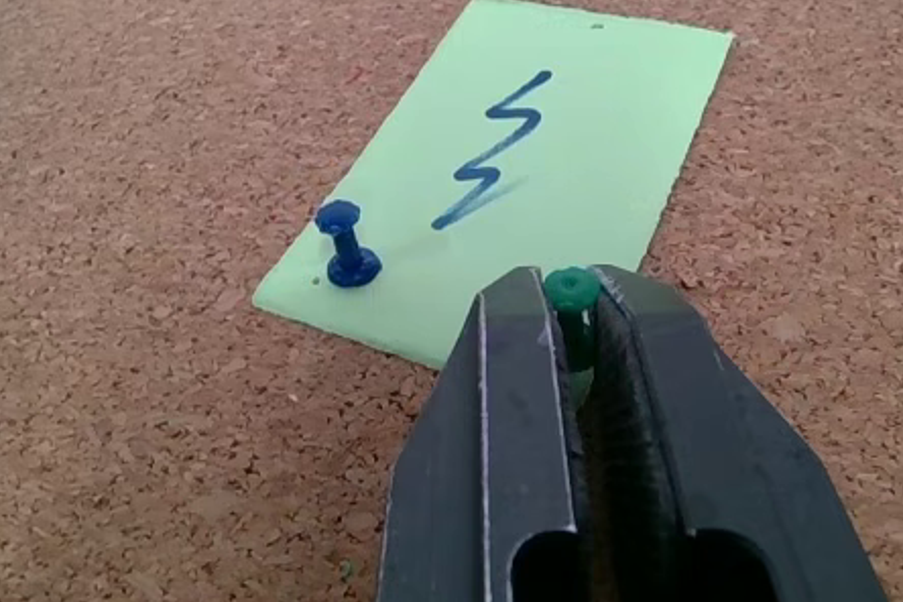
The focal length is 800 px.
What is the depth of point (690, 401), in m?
0.071
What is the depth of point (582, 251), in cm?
11.8
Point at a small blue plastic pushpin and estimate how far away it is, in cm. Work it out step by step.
Pixel: (346, 243)
Opposite edges: (337, 199), (358, 286)
Size in pixels = √((358 − 337)² + (286 − 199)²) = 89 px
Physical size ≈ 1.3 cm
Distance = focal length × physical size ÷ size in pixels = 800 × 1.3 ÷ 89 = 11.7 cm
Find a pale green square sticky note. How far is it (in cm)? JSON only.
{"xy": [513, 177], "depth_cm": 13.1}
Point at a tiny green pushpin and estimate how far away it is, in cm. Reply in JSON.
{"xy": [572, 293], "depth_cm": 9.6}
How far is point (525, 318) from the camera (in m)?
0.085
